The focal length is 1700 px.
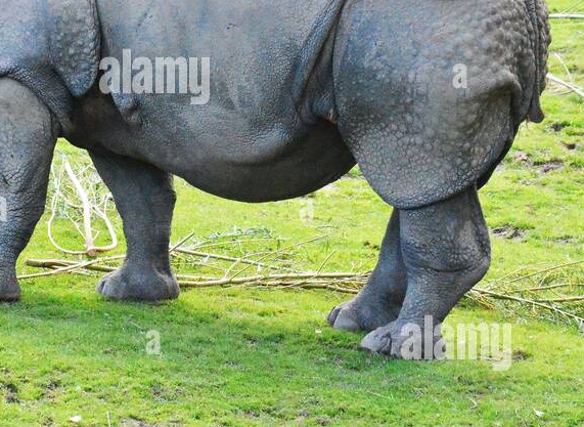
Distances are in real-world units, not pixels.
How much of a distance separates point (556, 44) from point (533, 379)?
8.92m

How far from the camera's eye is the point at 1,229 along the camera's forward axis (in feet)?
28.4

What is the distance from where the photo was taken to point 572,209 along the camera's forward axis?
12.6m

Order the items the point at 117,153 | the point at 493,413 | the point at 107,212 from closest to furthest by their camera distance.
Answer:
1. the point at 493,413
2. the point at 117,153
3. the point at 107,212

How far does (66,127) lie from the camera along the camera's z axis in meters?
8.59

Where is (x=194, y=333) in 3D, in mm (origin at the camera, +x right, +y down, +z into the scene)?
(-479, 589, 8421)

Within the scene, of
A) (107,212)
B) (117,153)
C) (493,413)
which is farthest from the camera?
(107,212)

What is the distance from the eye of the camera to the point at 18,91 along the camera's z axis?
8.37m

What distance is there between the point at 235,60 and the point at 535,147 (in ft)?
21.4

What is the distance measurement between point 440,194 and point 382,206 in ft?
16.5

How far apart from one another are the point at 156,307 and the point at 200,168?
41.5 inches

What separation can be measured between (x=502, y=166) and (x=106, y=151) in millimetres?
5321

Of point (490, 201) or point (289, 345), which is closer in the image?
point (289, 345)

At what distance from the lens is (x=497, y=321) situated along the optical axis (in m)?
9.46

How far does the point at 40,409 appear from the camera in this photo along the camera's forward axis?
699 cm

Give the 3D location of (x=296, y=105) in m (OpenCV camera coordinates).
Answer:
(0.02, -0.50, 7.87)

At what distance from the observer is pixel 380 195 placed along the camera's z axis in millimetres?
7570

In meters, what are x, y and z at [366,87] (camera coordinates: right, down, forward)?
(0.33, -0.56, 7.57)

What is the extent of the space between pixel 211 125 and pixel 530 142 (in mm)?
6452

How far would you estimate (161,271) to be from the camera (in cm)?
925

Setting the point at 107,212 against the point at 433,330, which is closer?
the point at 433,330

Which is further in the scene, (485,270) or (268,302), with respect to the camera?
(268,302)

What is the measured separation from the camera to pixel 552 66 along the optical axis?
629 inches
